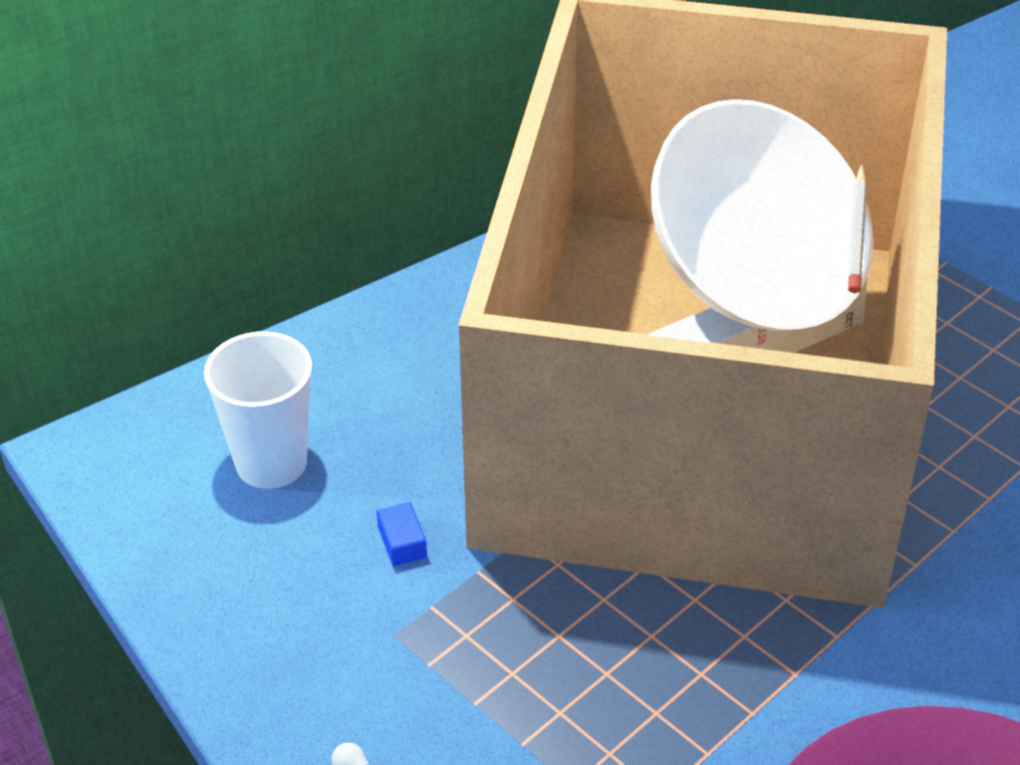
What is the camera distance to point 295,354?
1334 mm

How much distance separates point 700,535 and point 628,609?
7.5cm

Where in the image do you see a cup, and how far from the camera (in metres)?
(266, 426), 1.303 metres

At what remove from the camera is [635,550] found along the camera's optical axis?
1.28 meters

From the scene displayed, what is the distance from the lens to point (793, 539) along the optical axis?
4.087 feet

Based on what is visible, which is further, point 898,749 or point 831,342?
point 831,342

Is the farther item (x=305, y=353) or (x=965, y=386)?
(x=965, y=386)

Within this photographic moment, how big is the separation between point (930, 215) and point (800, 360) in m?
0.18

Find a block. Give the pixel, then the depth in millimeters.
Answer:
(401, 534), 1301 millimeters

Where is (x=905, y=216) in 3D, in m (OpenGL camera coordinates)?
(0.303, 0.127, -1.391)

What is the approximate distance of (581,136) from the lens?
1.53 meters

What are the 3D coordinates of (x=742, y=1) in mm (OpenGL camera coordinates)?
(230, 376, -1795)

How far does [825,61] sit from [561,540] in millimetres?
443

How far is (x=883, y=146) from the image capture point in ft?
4.84

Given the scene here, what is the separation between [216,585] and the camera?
129.6 centimetres

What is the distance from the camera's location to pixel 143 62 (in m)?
1.43

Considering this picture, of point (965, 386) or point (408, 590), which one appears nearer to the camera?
point (408, 590)

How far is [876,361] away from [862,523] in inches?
10.32

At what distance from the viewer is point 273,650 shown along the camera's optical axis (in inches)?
49.36
